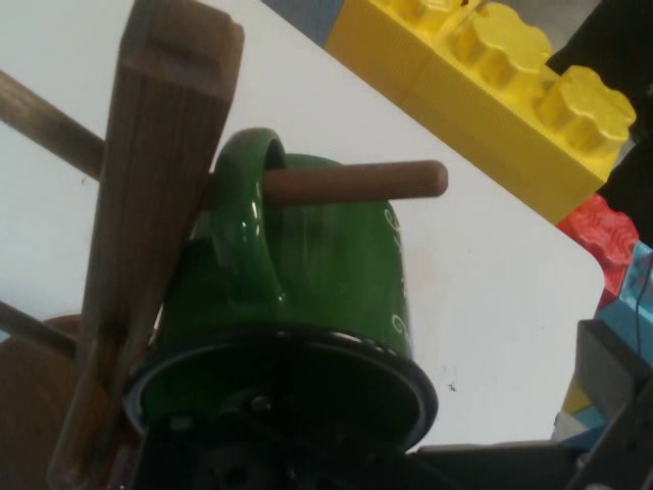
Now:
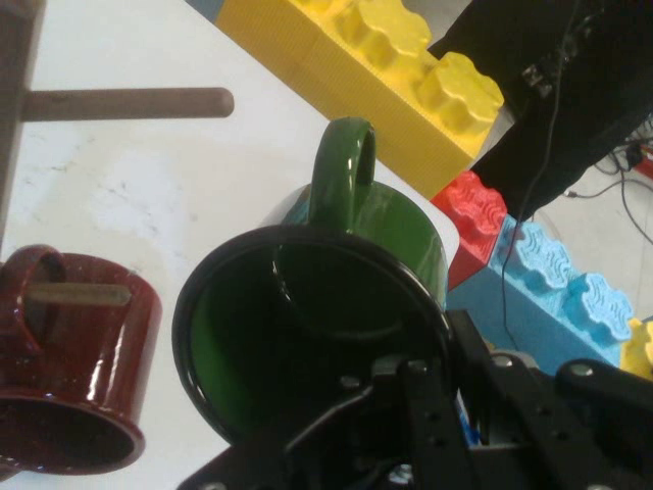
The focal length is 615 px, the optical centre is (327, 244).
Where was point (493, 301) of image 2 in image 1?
[624, 337]
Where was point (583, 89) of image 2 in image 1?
out of view
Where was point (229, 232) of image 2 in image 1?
hidden
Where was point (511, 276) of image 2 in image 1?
[646, 310]
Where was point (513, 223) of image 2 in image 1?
[646, 250]
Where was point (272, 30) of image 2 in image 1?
[381, 53]
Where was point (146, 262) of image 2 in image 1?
hidden
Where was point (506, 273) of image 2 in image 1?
[641, 306]
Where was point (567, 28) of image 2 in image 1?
out of view
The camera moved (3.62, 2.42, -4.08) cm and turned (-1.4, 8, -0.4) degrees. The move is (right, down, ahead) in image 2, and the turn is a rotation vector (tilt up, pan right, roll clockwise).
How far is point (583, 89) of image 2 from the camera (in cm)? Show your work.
Match in image 1: out of view, so can't triangulate
Depth by eye: about 100.7 cm
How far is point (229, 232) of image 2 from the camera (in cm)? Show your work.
Match in image 1: hidden, so can't triangulate
Depth by eye: about 51.1 cm
